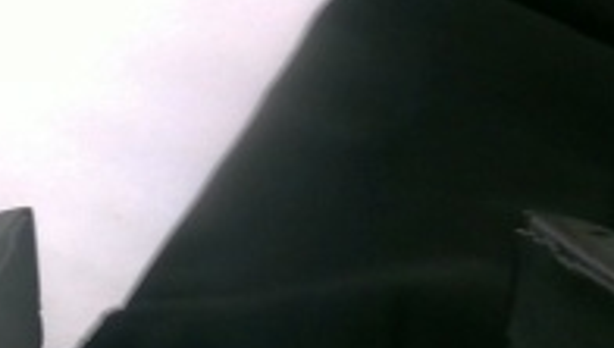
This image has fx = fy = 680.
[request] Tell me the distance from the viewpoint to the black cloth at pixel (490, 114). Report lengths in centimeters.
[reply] 17.0 centimeters
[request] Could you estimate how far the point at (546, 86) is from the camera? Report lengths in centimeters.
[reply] 17.6 centimeters
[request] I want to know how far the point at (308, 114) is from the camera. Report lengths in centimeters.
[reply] 16.3 centimeters
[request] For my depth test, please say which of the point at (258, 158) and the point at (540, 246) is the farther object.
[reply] the point at (258, 158)
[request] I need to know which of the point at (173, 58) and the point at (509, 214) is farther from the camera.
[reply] the point at (173, 58)
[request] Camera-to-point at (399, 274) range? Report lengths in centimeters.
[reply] 12.5 centimeters
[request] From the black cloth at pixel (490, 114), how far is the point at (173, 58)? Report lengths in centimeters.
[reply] 8.0 centimeters
